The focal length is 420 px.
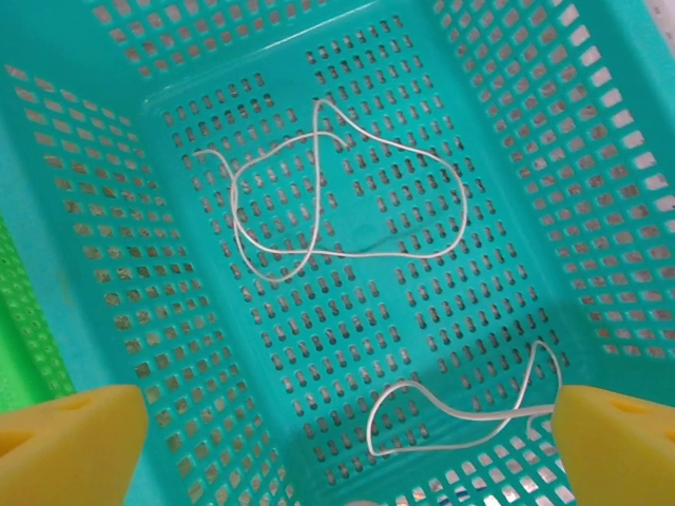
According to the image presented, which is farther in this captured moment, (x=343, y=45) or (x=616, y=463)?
(x=343, y=45)

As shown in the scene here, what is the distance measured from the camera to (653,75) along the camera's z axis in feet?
0.537

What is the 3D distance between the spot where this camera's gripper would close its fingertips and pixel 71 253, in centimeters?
12.9

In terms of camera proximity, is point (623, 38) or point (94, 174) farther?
point (94, 174)

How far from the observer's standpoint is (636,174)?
185mm

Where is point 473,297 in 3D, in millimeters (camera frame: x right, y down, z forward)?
(82, 28, 260)

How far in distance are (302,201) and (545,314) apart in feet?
0.550

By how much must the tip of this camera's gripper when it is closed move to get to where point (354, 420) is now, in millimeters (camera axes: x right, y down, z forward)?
(6, 65, 156)

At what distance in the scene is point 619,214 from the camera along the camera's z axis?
202 millimetres

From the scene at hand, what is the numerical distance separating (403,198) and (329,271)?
0.065 meters

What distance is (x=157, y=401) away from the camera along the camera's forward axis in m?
0.166

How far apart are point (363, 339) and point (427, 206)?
0.093 meters

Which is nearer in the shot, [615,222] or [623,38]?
[623,38]

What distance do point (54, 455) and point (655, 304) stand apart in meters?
0.245

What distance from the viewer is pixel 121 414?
85 mm

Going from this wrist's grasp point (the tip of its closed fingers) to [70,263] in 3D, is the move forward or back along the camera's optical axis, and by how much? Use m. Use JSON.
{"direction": "forward", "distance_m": 0.062}

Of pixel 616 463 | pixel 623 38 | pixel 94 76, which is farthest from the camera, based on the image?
pixel 94 76

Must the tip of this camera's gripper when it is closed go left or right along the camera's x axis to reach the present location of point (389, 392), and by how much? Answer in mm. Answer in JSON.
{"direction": "right", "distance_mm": 27}

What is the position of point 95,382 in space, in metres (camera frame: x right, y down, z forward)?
(-0.089, 0.046, 0.147)

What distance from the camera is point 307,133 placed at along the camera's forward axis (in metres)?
0.260

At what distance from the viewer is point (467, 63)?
25.2 centimetres

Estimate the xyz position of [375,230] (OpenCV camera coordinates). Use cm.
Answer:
(2.1, -1.4, 25.7)

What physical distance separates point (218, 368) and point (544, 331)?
0.643 ft

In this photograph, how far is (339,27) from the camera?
26.5cm

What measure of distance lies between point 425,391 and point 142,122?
238mm

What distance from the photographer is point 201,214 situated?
0.254 meters

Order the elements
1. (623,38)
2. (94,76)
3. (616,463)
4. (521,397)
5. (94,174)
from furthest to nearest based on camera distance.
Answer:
(521,397) > (94,76) > (94,174) > (623,38) > (616,463)
